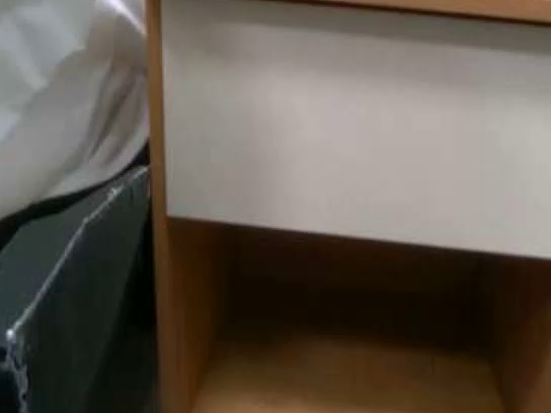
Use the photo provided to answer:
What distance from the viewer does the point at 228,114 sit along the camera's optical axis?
1.339 feet

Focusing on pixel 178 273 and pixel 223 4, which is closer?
pixel 223 4

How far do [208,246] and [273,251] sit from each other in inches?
7.89

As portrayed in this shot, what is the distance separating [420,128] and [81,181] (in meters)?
0.282

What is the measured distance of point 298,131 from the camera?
0.403 m

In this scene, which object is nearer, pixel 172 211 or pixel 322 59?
pixel 322 59

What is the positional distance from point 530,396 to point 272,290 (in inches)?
14.70

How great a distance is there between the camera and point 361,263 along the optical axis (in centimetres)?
77.0

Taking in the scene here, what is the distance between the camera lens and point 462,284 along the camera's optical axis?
2.471 ft

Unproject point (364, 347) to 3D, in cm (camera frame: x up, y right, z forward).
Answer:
(-14.2, 11.9, 66.7)

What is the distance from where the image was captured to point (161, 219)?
0.448 metres

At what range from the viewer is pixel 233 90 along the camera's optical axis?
0.402 metres

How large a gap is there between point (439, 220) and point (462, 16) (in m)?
0.127

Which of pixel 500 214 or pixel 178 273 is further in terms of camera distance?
pixel 178 273

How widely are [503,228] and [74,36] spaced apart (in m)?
0.337

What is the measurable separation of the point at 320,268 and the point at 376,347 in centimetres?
14.8

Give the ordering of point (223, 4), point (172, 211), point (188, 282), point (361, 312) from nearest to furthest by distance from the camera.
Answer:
1. point (223, 4)
2. point (172, 211)
3. point (188, 282)
4. point (361, 312)

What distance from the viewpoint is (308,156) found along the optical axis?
409 millimetres

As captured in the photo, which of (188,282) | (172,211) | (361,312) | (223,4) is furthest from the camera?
(361,312)

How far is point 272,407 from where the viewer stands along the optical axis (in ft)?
1.912

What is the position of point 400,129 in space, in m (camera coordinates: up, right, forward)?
(0.047, 0.100, 0.391)

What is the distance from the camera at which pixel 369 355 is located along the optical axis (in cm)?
65.2

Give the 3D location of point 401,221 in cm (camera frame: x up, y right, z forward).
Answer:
(-0.9, 10.7, 41.4)
